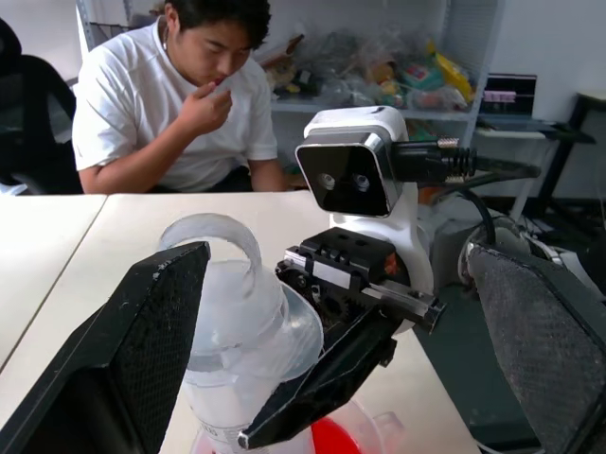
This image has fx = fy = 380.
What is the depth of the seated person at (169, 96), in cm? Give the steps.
Physical span ≈ 45.0 cm
Edges: (77, 98), (270, 95)
Span in the image = sqrt((270 - 77)^2 + (98 - 95)^2) = 193 px
Depth = focal length * physical span / span in the image = 380 * 45.0 / 193 = 88.6 cm
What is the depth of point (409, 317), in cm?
15.7
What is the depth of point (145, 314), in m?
0.066
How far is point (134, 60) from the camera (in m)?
0.795
